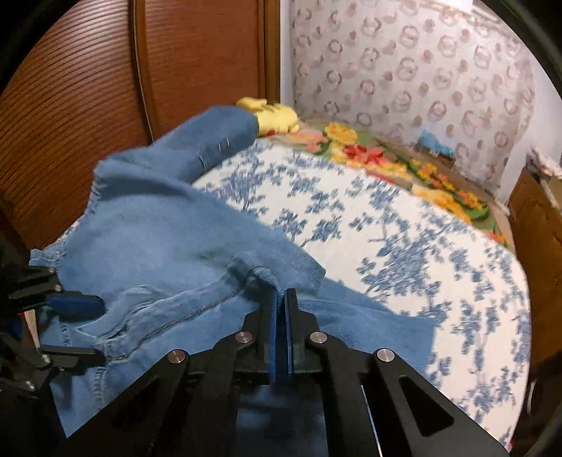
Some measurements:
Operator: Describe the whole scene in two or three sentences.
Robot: A crumpled piece of blue fabric lies on a white sheet with a blue floral print, with black gripper parts in the foreground. Behind it are a small yellow object, a colourful floral cloth and a pale tufted panel. Brown slatted doors stand on the left.
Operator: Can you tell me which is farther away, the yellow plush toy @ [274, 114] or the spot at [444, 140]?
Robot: the spot at [444, 140]
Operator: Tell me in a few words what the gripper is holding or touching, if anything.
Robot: Crumpled blue fabric
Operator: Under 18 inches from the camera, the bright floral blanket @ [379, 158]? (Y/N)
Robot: N
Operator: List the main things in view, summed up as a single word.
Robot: Bedding
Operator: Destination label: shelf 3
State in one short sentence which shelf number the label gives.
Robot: The label gives shelf 3.
